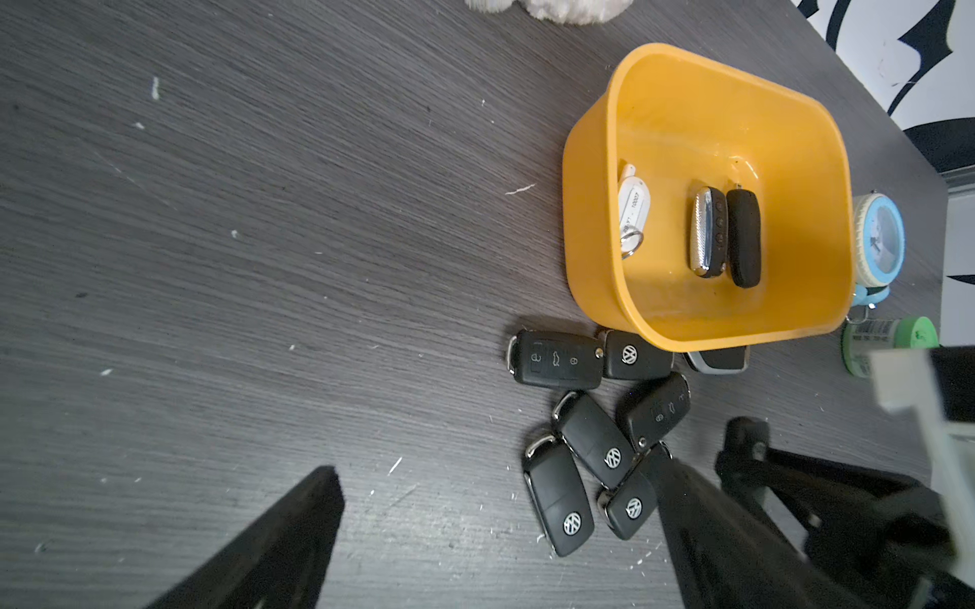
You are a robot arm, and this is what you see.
Input: Align with the black car key near (556, 489): left or right? Answer in a sentence.
Output: From the hand's current position, the black car key near (556, 489) is to the right.
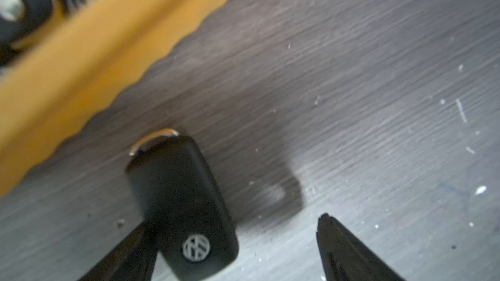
Input: Align with the black flip key: left or right? Answer in a sentence.
Output: From the hand's current position, the black flip key is to the left.
